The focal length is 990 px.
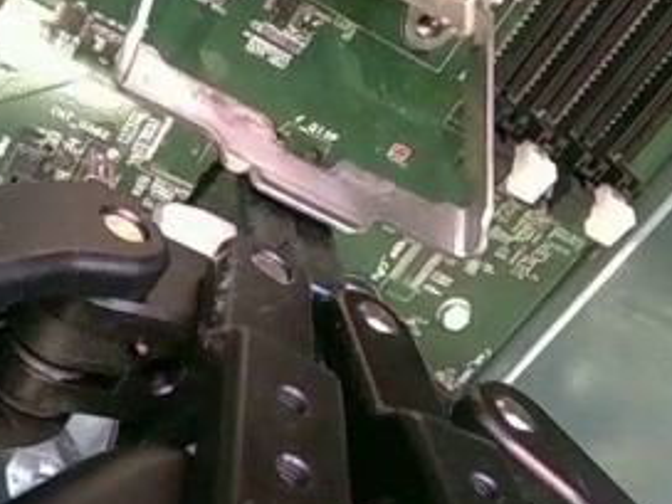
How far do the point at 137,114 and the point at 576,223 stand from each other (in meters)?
0.10

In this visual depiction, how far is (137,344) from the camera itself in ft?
0.37

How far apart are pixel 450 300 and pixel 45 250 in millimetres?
142

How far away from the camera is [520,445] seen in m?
0.12

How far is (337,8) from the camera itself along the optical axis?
189 mm

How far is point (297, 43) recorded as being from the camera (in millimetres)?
192

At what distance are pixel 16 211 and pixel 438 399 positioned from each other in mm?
55

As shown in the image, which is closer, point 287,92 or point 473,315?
point 287,92

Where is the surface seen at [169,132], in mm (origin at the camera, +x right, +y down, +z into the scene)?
(-34, -24, 197)

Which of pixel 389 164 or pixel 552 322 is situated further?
pixel 552 322

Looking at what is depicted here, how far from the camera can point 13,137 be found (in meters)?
0.19

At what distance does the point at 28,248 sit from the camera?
0.10 meters

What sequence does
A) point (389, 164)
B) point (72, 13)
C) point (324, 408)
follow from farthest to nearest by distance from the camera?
point (389, 164) > point (72, 13) > point (324, 408)

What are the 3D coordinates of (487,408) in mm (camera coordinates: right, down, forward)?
(18, 19, 124)

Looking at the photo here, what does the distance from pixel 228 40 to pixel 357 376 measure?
9.4 cm

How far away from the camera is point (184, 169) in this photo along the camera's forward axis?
20.2 cm

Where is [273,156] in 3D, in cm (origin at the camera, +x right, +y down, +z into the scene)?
(-1.0, -1.5, 15.8)

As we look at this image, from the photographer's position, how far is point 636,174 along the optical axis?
217 mm

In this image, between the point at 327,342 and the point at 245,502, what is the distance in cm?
5.2

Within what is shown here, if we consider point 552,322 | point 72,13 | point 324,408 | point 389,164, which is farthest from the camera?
point 552,322

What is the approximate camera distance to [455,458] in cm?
9.9
